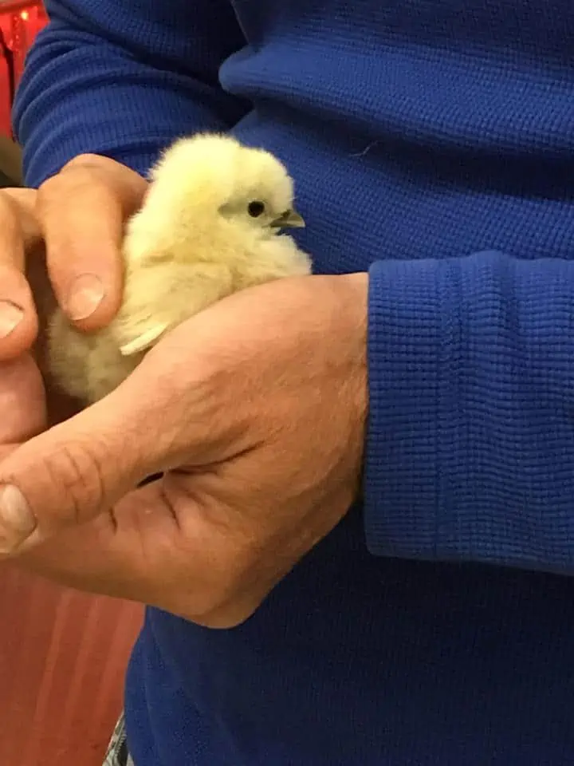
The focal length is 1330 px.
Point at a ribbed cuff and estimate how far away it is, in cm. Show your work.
Location: (407, 406)
Edges: (402, 557), (412, 262)
Size in the image = sqrt((412 - 402)**2 + (557 - 262)**2) = 295 px
True size ~ 8.2 cm
Depth = focal length * true size / size in the image = 1330 * 8.2 / 295 = 37.0 cm
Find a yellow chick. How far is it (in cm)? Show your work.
Location: (184, 255)
Edges: (64, 389), (275, 157)
Size in the image = sqrt((275 - 64)**2 + (389 - 157)**2) = 314 px
True size ~ 9.2 cm
Depth = focal length * true size / size in the image = 1330 * 9.2 / 314 = 39.0 cm
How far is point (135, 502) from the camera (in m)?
0.369
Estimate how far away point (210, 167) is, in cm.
39.3
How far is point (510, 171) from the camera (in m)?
0.413
